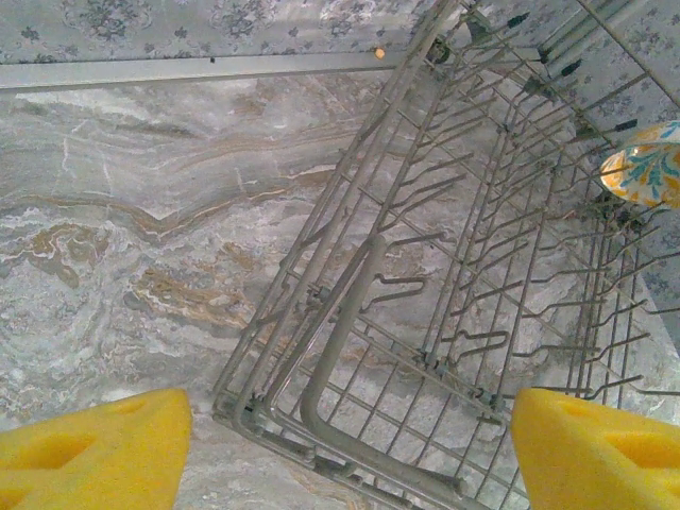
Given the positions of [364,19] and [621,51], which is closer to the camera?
[364,19]

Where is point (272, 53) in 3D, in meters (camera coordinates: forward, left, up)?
(0.458, 0.080, 0.223)

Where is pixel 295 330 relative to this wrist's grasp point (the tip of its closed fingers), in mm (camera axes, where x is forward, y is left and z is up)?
(263, 43, -29)

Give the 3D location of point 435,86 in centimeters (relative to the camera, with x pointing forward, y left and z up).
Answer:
(53.0, -11.5, 21.6)

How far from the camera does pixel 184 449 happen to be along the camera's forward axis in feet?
0.30

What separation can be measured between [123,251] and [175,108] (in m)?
0.14

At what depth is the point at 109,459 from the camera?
6.4 centimetres

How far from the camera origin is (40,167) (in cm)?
31.6

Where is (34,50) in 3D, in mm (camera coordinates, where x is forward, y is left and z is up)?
(342, 258, 170)

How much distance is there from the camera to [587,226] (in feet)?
1.93

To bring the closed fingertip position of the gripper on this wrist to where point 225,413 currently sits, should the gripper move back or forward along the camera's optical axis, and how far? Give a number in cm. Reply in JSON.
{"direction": "forward", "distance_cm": 23.3}

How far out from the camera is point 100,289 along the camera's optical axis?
1.023 ft

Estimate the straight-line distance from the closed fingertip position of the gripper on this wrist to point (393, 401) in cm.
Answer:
31.7

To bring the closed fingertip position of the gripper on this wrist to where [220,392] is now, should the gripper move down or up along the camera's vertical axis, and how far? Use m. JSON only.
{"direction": "down", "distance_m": 0.073}

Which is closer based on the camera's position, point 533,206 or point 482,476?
point 482,476

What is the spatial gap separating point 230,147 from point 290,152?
2.33 inches

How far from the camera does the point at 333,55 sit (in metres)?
0.48

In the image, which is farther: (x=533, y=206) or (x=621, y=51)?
(x=621, y=51)

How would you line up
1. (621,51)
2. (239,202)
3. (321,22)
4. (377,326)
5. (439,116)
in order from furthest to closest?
(621,51)
(439,116)
(321,22)
(377,326)
(239,202)

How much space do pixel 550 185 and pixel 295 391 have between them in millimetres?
446

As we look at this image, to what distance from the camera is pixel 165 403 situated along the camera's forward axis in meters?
0.08

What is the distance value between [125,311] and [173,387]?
69 millimetres

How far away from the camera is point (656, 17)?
0.58 meters

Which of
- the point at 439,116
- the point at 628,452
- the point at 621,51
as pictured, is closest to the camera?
the point at 628,452

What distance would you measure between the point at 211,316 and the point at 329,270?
116 millimetres

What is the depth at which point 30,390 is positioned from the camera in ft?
0.91

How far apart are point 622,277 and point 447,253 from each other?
0.31 meters
